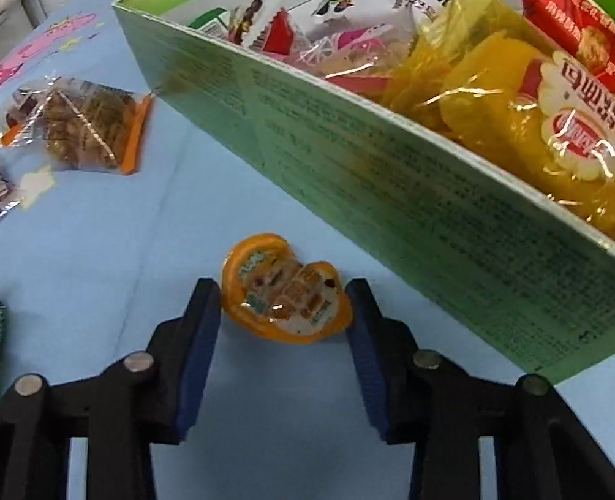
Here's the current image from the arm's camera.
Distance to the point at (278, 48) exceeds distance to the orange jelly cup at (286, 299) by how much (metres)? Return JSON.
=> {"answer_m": 0.062}
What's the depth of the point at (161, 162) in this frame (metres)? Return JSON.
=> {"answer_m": 0.194}
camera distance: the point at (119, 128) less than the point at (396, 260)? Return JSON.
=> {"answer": false}
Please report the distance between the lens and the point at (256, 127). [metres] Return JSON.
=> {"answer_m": 0.145}
